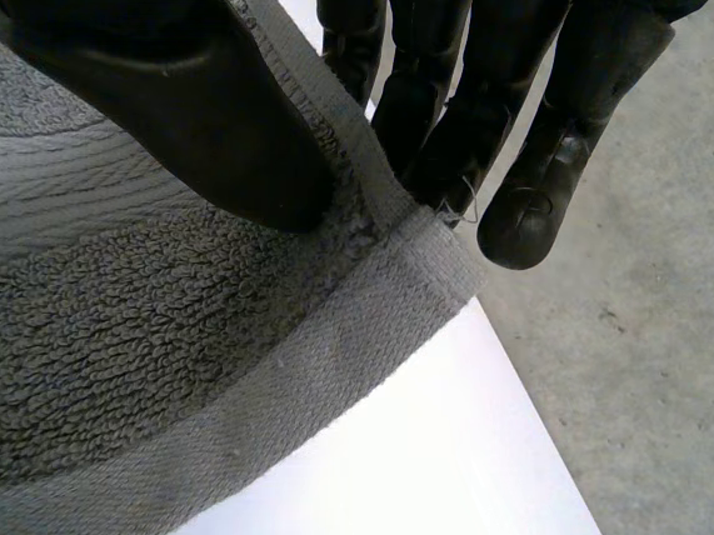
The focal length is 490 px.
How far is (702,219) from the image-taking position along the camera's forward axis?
420mm

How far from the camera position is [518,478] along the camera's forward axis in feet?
1.363

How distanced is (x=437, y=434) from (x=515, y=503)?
104 millimetres

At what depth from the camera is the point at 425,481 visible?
0.325 metres

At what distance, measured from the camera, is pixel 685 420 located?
0.444 m

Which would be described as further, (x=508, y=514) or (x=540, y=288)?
(x=540, y=288)

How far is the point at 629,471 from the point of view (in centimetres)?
47.3

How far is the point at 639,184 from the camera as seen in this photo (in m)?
0.441

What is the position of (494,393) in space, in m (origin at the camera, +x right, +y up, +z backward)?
(0.129, -0.118, -0.458)

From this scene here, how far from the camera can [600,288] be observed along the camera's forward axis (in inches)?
18.38

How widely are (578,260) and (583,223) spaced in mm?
36

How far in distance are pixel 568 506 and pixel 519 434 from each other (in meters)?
0.087

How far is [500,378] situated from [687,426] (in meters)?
0.171

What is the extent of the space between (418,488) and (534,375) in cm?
24.3

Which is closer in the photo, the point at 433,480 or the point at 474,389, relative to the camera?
the point at 433,480

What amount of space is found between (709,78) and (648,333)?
226mm

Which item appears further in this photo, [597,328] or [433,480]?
[597,328]

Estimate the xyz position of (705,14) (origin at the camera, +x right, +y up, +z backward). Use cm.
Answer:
(29.0, 21.0, -40.4)

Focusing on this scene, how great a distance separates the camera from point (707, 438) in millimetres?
437

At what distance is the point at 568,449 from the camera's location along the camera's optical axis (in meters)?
0.500

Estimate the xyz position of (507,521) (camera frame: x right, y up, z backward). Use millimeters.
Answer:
(115, -196, -372)
